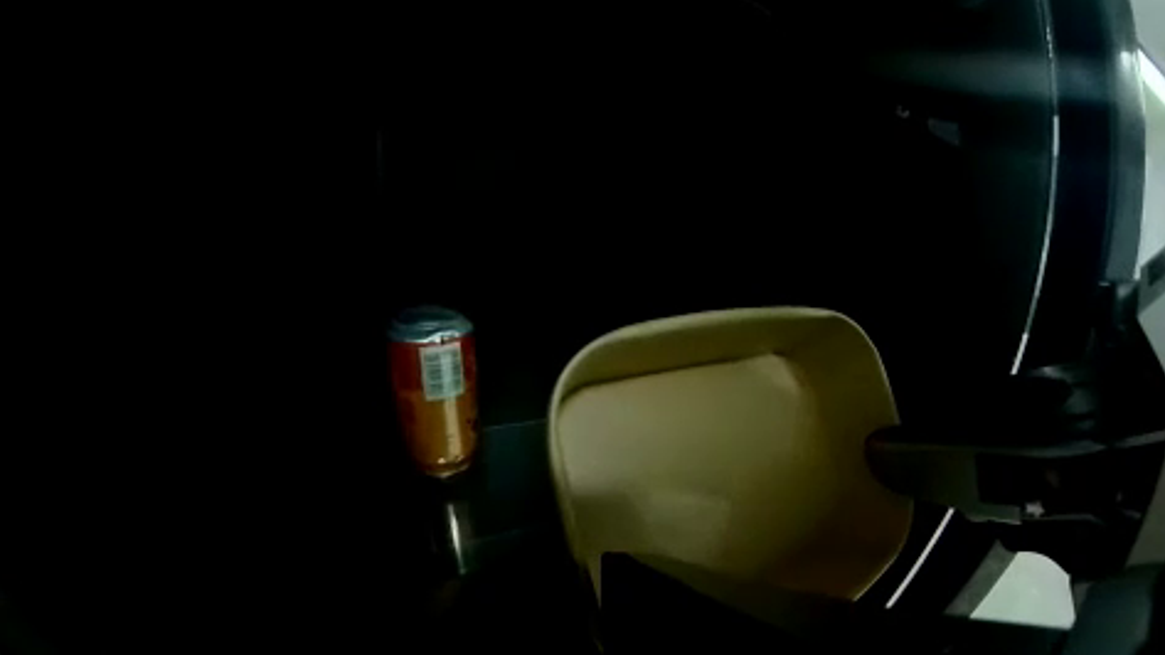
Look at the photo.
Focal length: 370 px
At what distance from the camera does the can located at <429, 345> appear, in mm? 225 mm
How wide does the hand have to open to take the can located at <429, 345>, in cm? 5.2 cm
